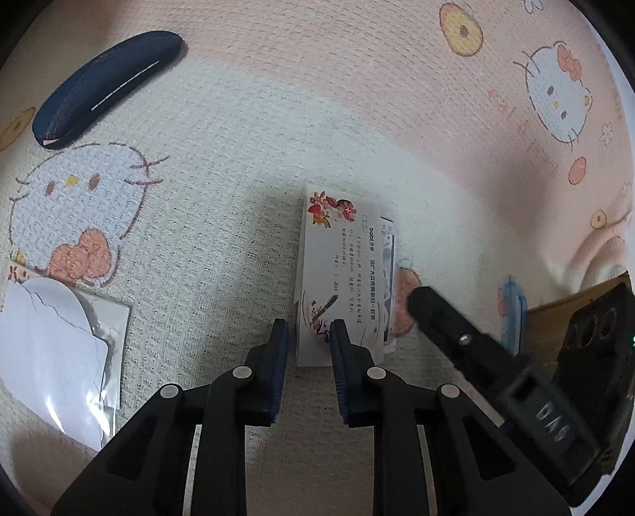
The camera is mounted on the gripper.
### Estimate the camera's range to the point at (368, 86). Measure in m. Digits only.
0.175

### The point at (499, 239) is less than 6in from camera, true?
no

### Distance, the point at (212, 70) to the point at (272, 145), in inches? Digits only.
4.3

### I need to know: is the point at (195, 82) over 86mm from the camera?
yes

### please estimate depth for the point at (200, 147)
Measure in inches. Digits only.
5.3

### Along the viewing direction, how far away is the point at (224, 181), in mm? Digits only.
134

